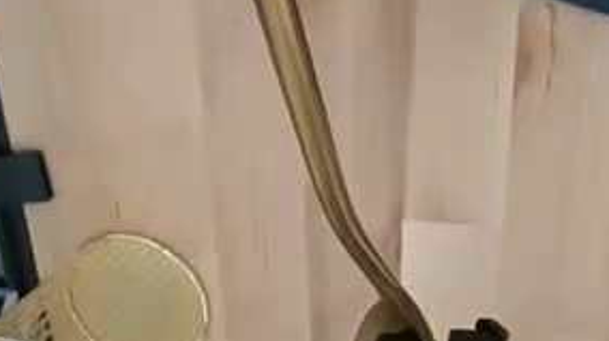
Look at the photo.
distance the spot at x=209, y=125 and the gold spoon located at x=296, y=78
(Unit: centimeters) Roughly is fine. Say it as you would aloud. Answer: twenty-three centimetres
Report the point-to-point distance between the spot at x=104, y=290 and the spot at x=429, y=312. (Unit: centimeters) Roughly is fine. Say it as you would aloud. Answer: seventeen centimetres
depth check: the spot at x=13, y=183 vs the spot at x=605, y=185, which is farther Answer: the spot at x=13, y=183
